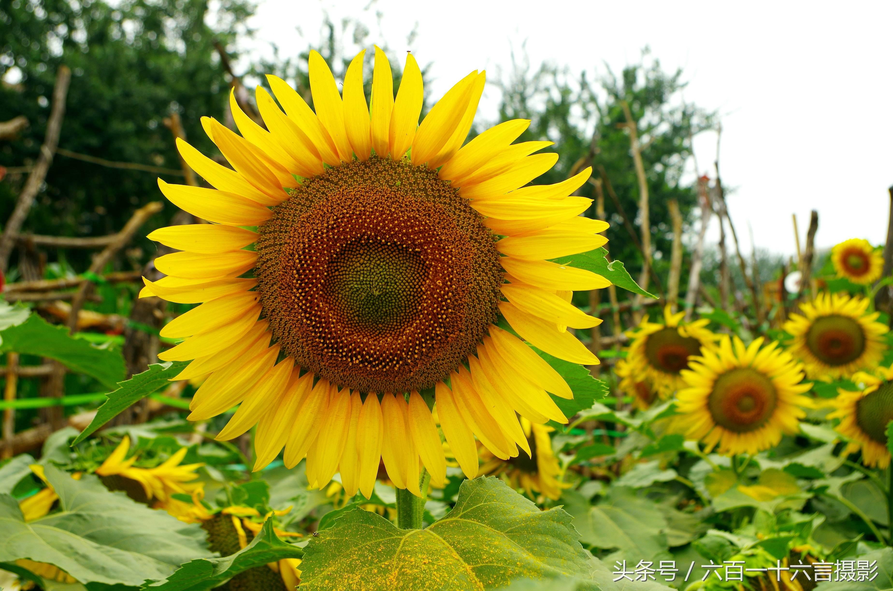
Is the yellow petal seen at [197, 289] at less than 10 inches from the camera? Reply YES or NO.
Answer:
NO
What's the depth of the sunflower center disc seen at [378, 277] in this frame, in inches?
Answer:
Approx. 19.7 inches
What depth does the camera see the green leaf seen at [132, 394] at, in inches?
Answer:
Approx. 18.1 inches
